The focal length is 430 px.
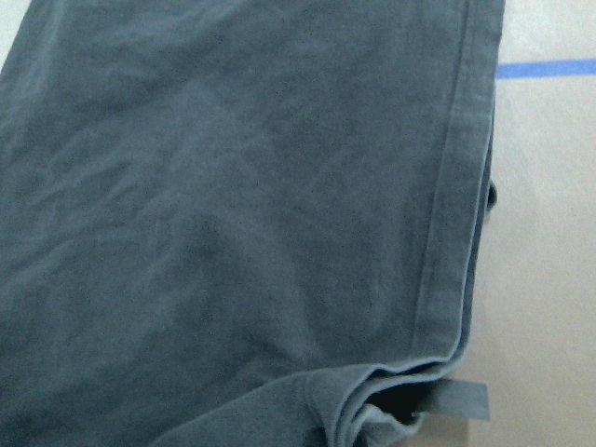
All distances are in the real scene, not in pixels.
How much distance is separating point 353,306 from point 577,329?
0.108 m

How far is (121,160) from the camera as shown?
11.25 inches

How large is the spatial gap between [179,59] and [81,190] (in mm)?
111

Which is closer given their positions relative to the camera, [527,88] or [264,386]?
[264,386]

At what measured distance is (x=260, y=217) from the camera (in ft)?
0.804

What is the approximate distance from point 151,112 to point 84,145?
53 mm

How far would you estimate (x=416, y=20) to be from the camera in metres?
0.264

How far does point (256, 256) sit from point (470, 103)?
148 mm

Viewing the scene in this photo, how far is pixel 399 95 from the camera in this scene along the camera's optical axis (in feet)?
0.825

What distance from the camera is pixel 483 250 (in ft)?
0.744

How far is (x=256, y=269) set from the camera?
0.765 feet

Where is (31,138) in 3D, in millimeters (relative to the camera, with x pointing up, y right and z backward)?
(60, -193, -309)

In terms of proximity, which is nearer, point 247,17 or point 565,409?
point 565,409

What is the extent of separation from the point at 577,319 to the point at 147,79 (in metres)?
0.297

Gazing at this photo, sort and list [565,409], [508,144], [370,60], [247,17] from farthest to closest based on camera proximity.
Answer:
[247,17], [370,60], [508,144], [565,409]

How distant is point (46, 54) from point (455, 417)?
0.370 meters

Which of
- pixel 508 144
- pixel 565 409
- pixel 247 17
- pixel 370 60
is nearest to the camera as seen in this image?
pixel 565 409

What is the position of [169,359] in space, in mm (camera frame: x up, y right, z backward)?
(-75, -71, -235)

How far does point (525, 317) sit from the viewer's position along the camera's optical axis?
0.703 feet

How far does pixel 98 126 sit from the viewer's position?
0.301 metres

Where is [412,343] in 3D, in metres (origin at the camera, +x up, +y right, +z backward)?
(-0.058, 0.054, -0.206)

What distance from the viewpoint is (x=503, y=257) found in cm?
22.4
